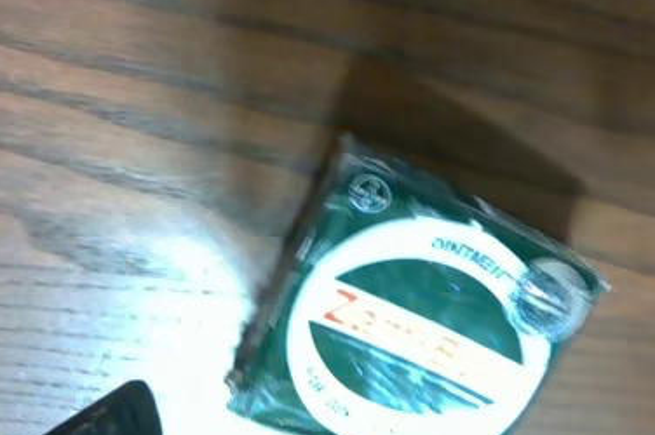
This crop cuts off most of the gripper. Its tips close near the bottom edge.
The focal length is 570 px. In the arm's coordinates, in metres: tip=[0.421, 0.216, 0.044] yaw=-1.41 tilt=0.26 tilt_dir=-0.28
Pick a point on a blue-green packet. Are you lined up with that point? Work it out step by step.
Blue-green packet: pixel (429, 301)
Spot straight below the gripper: (385, 356)
Offset right in the picture ≈ 0.009 m
Offset up in the picture ≈ 0.012 m
Picture right, in the arm's axes = (cos(yaw), sin(yaw)) = (cos(-1.41), sin(-1.41)) = (0.160, -0.987)
Picture up, in the arm's axes = (-sin(yaw), cos(yaw)) = (0.987, 0.160)
Move = offset right × picture right + offset up × picture up = 0.009 × (0.160, -0.987) + 0.012 × (0.987, 0.160) = (0.013, -0.007) m
New position = tip + move = (0.421, 0.216) + (0.013, -0.007) = (0.434, 0.209) m
Distance to move = √(0.013² + (-0.007)²) = 0.015 m
Lined up (within 0.02 m)? 0.015 < 0.02, so yes
